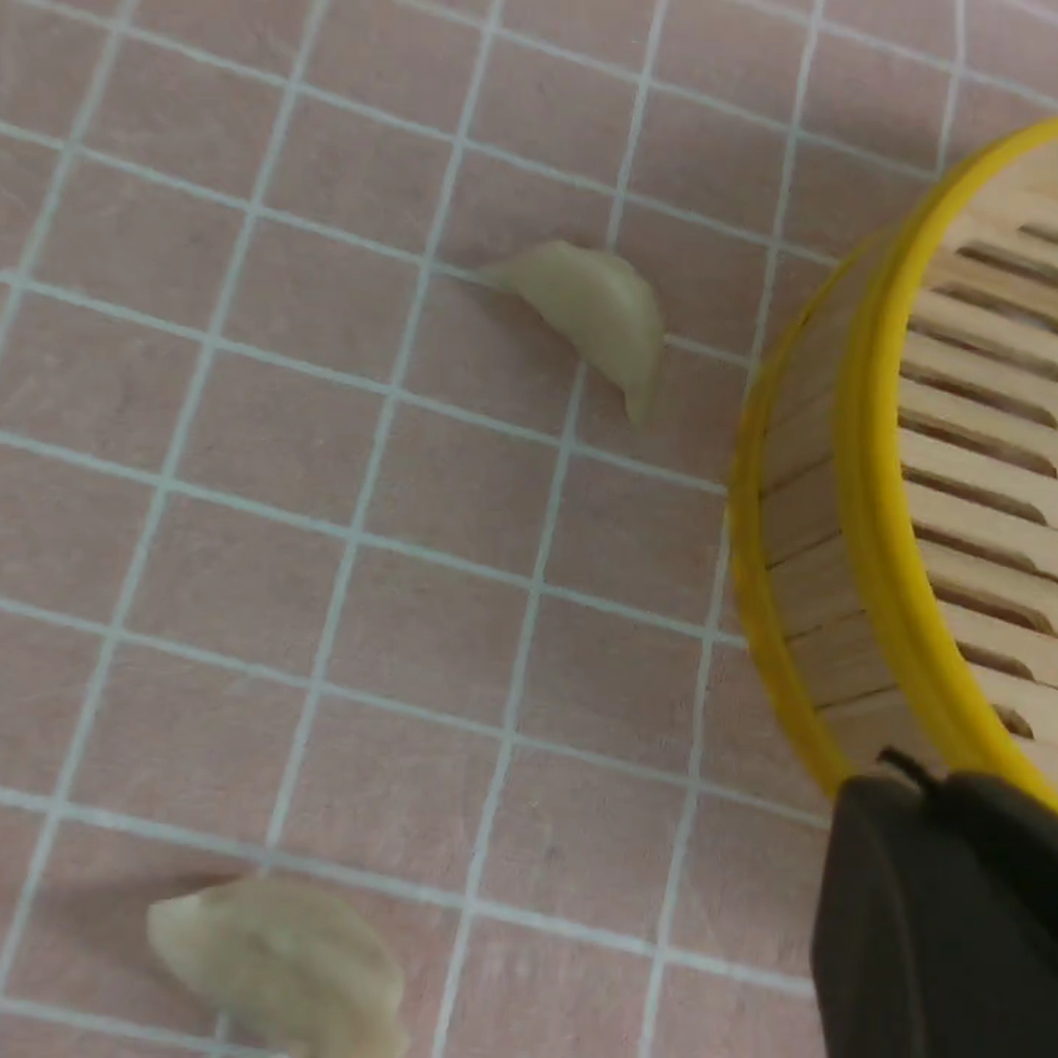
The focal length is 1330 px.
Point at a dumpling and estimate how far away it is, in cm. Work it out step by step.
Location: (287, 962)
Edge pixels: (164, 965), (399, 965)
Span in pixels = 399 - 164 = 235 px
Real span ≈ 5.5 cm
Depth = focal length × real span / span in pixels = 1330 × 5.5 / 235 = 31.1 cm
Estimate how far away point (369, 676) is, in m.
0.34
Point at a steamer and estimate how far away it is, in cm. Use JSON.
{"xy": [861, 481], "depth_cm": 30.0}
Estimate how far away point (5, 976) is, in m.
0.29
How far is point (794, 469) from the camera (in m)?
0.34
